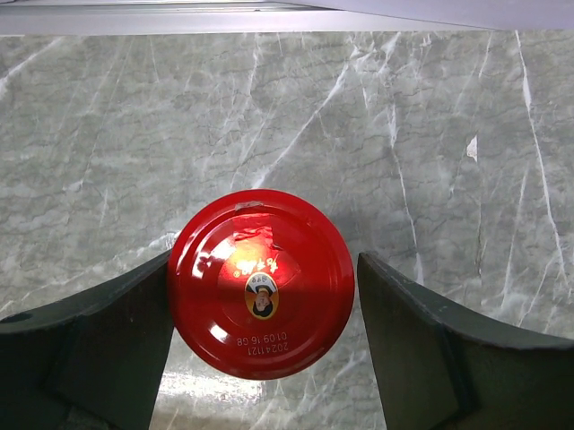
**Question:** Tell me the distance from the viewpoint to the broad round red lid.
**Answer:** 11.8 cm

